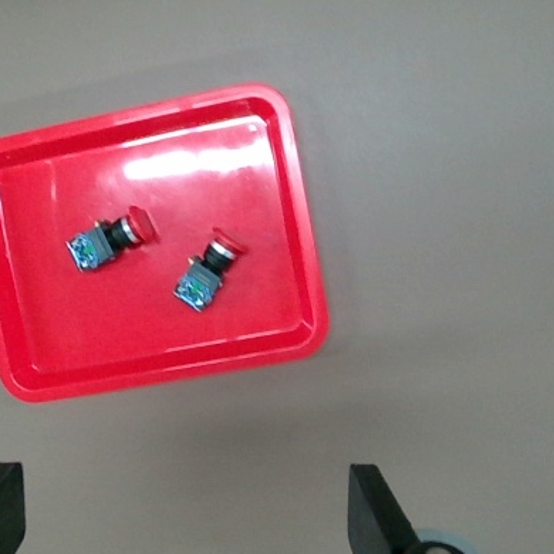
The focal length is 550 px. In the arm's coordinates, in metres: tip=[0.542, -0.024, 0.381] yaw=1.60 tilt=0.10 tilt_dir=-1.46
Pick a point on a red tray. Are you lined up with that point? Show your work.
Red tray: at (208, 161)
Where the gripper would land: (251, 291)
Error right in the image: about -0.041 m
Error up in the image: about 0.131 m
Image right, in the arm's axes = (cos(yaw), sin(yaw)) = (cos(1.60), sin(1.60)) = (-0.029, 1.000)
Image up, in the arm's axes = (-sin(yaw), cos(yaw)) = (-1.000, -0.029)
Move = error right * image right + error up * image up = -0.041 * (-0.029, 1.000) + 0.131 * (-1.000, -0.029) = (-0.130, -0.045) m
New position = tip + move = (0.542, -0.024) + (-0.130, -0.045) = (0.412, -0.069) m
Length of the move = sqrt((-0.130)^2 + (-0.045)^2) = 0.138 m
Lined up (within 0.02 m)? 0.138 >= 0.02, so no
